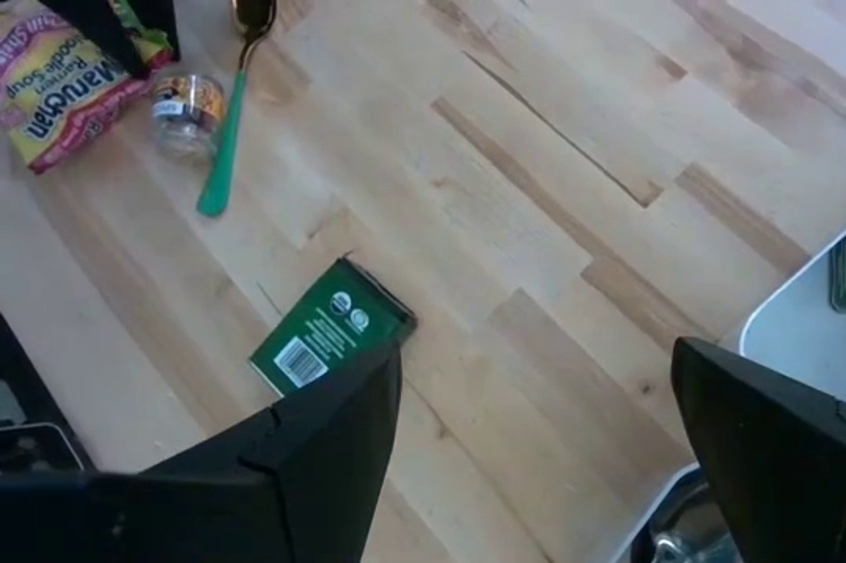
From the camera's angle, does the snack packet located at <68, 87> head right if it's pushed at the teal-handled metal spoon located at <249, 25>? Yes
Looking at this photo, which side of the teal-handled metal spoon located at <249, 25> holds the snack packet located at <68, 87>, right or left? Left
